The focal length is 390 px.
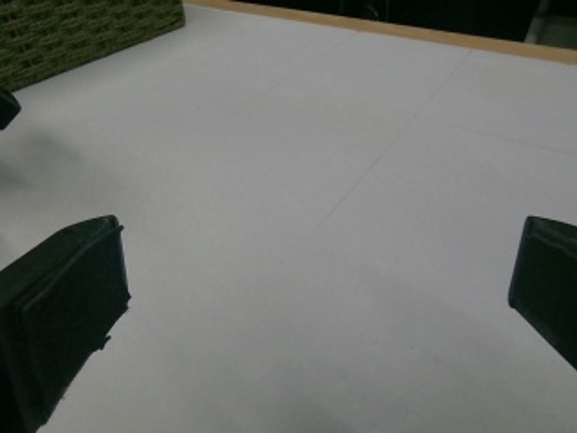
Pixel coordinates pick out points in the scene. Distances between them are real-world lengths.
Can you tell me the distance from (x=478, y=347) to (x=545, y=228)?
3.46 inches

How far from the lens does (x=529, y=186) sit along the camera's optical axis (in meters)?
0.222

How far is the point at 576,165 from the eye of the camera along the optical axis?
0.236m

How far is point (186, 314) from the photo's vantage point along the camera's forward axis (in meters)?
0.167

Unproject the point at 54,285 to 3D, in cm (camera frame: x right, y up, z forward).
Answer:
(-3.8, -1.1, 6.4)

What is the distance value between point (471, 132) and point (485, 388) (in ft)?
0.595

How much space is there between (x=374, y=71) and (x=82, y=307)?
330mm

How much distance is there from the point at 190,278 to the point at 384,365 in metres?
0.093

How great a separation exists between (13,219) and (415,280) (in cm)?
21.8

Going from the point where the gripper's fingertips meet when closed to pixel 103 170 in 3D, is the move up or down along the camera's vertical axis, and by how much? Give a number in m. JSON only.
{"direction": "up", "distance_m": 0.036}

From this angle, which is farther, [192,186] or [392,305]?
[192,186]

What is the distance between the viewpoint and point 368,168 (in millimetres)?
240

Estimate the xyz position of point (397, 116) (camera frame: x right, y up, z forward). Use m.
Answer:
(0.079, 0.073, 0.285)

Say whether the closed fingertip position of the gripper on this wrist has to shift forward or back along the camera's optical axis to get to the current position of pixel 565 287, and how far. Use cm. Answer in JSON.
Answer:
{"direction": "back", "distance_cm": 3.7}

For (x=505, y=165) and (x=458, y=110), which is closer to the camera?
(x=505, y=165)

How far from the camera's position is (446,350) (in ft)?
0.497

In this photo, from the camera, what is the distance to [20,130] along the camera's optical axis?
0.294 meters

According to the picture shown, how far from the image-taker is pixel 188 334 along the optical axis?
16.0cm

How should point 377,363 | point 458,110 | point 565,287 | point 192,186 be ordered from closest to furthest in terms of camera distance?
point 565,287 < point 377,363 < point 192,186 < point 458,110

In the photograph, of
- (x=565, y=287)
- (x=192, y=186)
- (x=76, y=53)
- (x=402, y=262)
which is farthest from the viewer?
(x=76, y=53)

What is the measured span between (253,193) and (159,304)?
3.29 inches

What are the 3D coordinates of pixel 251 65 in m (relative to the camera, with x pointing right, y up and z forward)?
(-0.035, 0.141, 0.367)

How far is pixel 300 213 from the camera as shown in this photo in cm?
21.2

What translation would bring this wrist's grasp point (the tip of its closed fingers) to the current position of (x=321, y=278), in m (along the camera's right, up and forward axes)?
(0.008, -0.022, 0.067)

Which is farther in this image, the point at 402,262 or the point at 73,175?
the point at 73,175

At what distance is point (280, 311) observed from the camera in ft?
0.548

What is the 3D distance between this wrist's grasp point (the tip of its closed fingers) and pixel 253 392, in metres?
0.068
